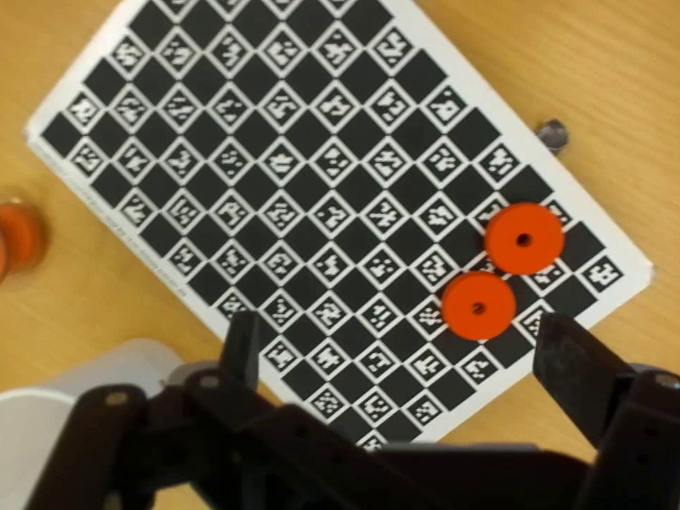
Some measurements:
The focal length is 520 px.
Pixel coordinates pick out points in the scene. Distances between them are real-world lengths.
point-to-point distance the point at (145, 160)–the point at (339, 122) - 11.1 centimeters
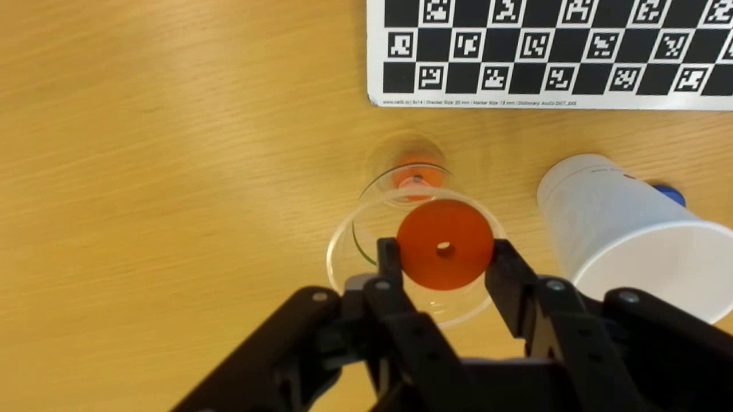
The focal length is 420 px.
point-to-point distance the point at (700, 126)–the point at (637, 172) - 4.6 centimeters
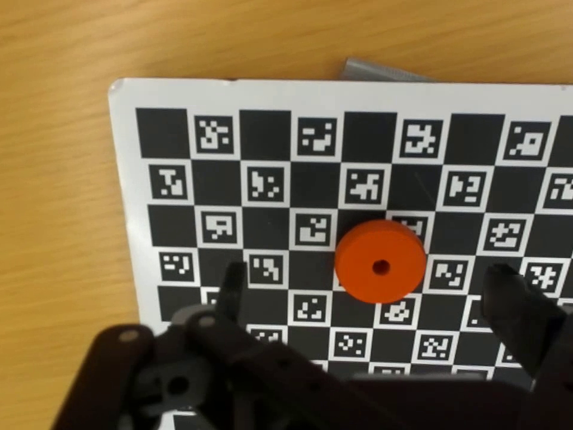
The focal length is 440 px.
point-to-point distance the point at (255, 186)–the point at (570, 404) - 12.7 centimeters
